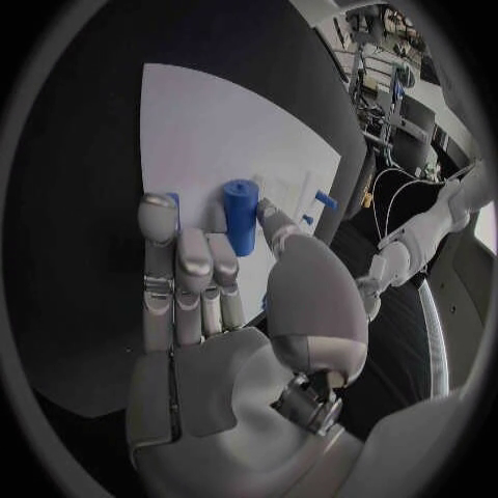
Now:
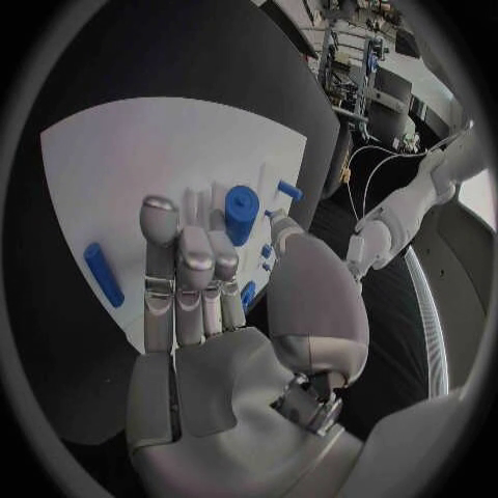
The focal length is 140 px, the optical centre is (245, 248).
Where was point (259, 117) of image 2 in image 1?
[311, 129]
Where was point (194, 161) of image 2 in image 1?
[263, 150]
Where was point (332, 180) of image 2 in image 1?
[355, 202]
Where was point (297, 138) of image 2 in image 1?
[333, 153]
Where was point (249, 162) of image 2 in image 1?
[299, 165]
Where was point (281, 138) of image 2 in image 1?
[323, 151]
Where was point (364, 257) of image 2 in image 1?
[385, 275]
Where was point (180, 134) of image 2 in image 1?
[258, 124]
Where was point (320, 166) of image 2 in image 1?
[347, 185]
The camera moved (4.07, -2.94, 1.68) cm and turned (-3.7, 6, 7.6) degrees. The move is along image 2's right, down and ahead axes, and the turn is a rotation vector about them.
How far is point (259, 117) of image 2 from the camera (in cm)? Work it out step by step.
In image 1: (311, 129)
Lens distortion: too large to triangulate
Depth by eye ≈ 14.4 cm
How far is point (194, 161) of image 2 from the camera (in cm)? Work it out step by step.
In image 1: (263, 150)
Lens distortion: too large to triangulate
Depth by eye ≈ 11.4 cm
